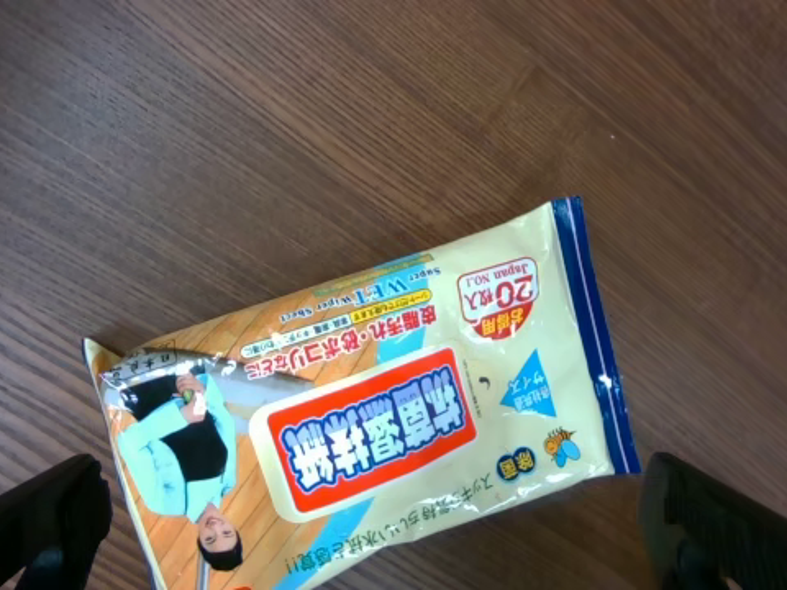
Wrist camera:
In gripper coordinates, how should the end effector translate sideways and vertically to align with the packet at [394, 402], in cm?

Right 0.8 cm / down 6.2 cm.

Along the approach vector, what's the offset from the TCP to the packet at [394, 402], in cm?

~10.5 cm.

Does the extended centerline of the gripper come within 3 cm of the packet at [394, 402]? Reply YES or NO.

NO.

